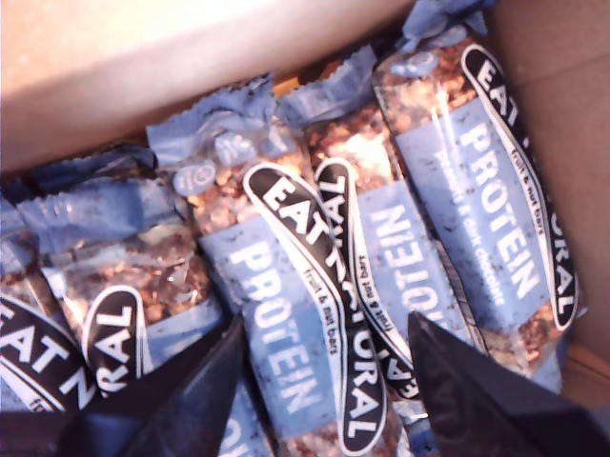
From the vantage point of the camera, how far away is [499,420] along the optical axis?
0.079 meters

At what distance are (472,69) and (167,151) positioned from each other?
91 millimetres

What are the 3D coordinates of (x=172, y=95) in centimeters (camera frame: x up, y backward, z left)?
(3.3, -10.2, 3.3)

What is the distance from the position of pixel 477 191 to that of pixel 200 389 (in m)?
0.093

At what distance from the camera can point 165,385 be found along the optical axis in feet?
0.292

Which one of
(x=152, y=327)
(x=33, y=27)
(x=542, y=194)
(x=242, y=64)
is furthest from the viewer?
(x=542, y=194)

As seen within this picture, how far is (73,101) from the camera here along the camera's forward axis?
79mm

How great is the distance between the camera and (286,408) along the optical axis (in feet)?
0.422

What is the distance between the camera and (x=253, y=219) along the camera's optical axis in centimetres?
12.1

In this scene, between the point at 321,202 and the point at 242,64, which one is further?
the point at 321,202

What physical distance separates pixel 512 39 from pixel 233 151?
0.090m

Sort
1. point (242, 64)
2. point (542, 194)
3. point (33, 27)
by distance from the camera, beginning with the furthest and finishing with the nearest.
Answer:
point (542, 194) > point (242, 64) > point (33, 27)

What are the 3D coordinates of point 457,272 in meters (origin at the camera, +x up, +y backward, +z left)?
(-0.013, -0.139, -0.047)

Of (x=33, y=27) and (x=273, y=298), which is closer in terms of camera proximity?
(x=33, y=27)

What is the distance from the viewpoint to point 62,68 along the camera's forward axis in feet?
0.216

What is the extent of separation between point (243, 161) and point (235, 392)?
0.216 feet

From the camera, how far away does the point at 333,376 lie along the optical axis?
13.0 cm

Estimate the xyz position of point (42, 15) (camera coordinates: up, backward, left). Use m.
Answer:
(0.031, -0.060, 0.038)

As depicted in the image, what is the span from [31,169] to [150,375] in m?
0.068

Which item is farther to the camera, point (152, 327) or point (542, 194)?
point (542, 194)

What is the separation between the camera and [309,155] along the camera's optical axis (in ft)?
0.441

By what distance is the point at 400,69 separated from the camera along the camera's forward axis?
0.399 feet

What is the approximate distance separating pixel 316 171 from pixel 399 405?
0.089 metres
